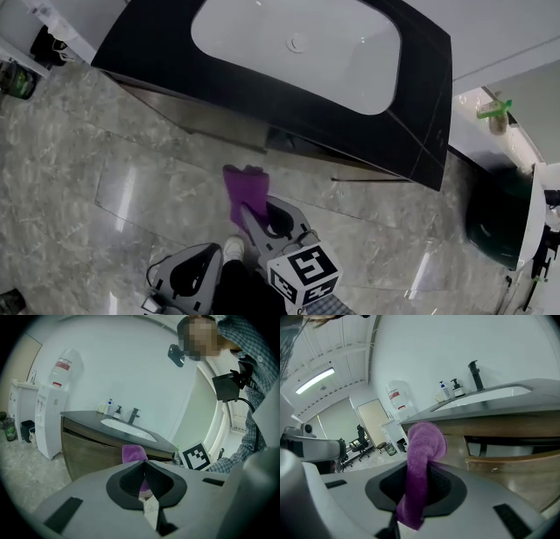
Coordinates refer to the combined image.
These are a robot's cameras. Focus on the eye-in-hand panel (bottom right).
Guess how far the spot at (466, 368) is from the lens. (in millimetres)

412

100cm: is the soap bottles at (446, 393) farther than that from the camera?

nope

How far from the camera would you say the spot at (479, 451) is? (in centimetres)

18.1

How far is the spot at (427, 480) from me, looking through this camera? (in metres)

0.087

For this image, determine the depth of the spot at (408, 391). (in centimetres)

105.0

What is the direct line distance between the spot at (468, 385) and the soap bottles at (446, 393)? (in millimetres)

189

